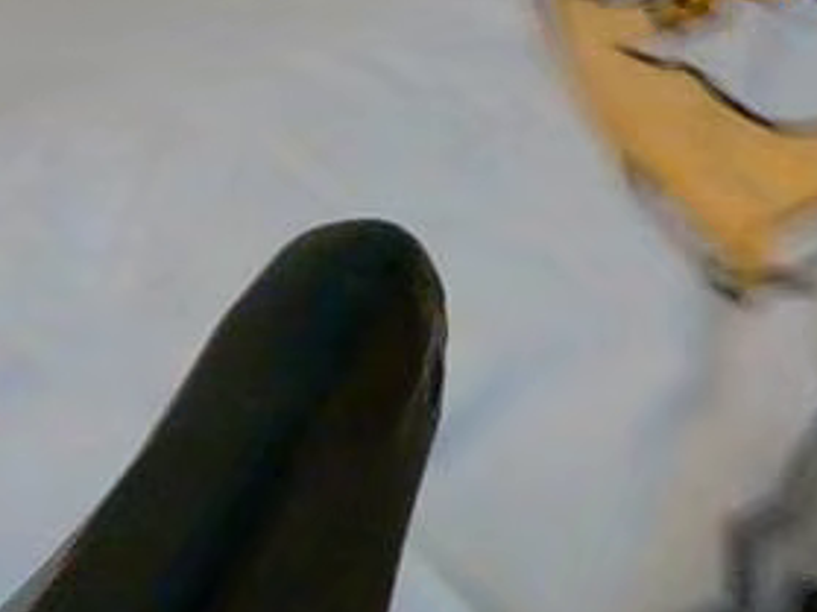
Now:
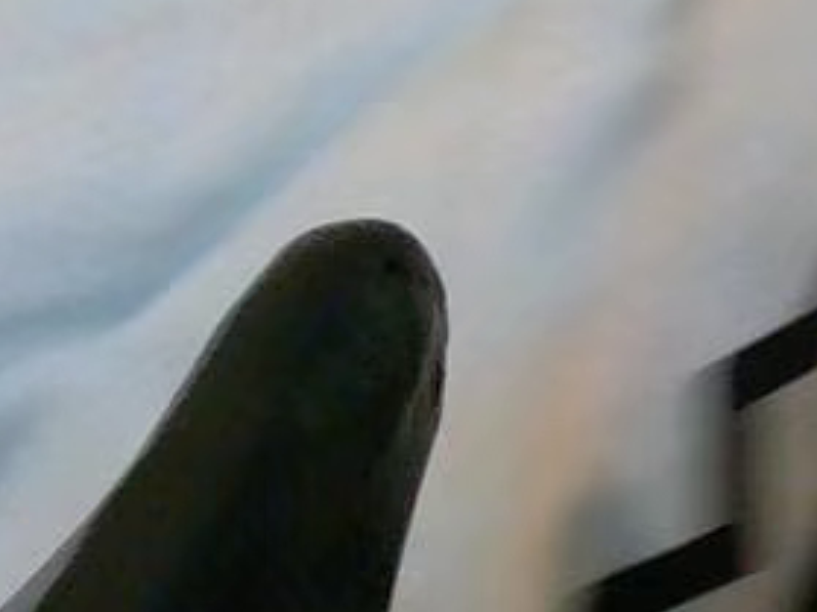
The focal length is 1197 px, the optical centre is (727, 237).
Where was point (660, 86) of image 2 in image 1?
[695, 382]
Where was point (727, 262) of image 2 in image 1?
[737, 471]
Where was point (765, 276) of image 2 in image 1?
[755, 479]
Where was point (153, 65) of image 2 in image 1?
hidden
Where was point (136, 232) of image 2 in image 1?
hidden
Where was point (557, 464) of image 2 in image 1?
[645, 569]
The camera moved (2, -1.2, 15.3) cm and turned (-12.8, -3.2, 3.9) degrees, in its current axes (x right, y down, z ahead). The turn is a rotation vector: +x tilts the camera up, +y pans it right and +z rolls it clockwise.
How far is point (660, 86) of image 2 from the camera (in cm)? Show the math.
Same point in image 1: (695, 382)
Lens distortion: small
Without the rotation = (695, 382) rotated by (12.8, 3.2, -3.9) degrees = (763, 113)
Disparity in x = 763 - 660 = 103 px
Pixels from centre = 763 - 727 = 36 px
Depth = (focal length · move right - pixels from centre · move ahead) / disparity = (1197 · 2 - 36 · 15.3) / 103 = (2394 - 550.8) / 103 = 1843.2 / 103 = 17.9 cm
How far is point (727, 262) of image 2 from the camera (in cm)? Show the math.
Same point in image 1: (737, 471)
Lens distortion: small
Without the rotation = (737, 471) rotated by (12.8, 3.2, -3.9) degrees = (810, 198)
Disparity in x = 810 - 727 = 83 px
Pixels from centre = 810 - 727 = 83 px
Depth = (focal length · move right - pixels from centre · move ahead) / disparity = (1197 · 2 - 83 · 15.3) / 83 = (2394 - 1269.9) / 83 = 1124.1 / 83 = 13.5 cm
